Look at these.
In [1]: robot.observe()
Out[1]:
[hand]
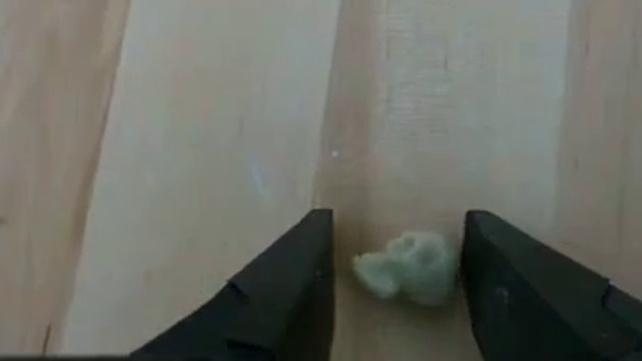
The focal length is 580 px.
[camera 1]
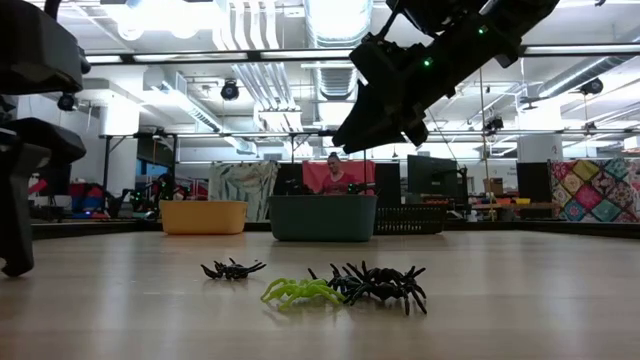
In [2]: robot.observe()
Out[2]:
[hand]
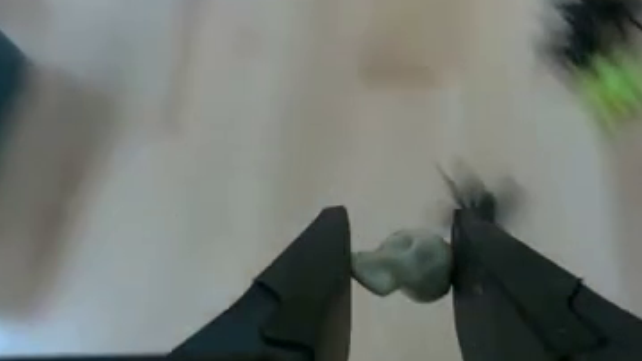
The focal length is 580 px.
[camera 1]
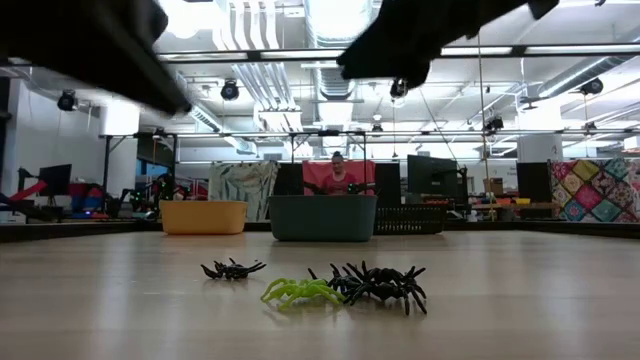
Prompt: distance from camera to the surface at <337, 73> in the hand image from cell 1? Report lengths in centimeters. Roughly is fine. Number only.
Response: 11

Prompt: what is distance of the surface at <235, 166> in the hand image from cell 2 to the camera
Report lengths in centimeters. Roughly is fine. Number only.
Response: 25

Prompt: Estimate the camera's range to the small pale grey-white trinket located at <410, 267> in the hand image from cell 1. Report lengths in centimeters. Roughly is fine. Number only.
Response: 10

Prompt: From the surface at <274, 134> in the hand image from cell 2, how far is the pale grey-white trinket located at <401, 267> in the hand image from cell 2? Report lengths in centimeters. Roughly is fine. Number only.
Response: 15

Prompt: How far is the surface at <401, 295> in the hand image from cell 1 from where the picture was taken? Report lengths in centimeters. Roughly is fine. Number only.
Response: 11

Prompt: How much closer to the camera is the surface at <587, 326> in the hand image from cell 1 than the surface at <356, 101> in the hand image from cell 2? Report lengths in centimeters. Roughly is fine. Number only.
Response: 17

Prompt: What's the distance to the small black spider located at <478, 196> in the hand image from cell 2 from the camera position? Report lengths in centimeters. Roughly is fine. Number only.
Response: 20

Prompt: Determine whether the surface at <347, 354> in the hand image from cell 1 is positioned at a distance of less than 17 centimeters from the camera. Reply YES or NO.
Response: YES

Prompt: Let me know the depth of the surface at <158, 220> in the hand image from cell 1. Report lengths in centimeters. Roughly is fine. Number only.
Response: 11

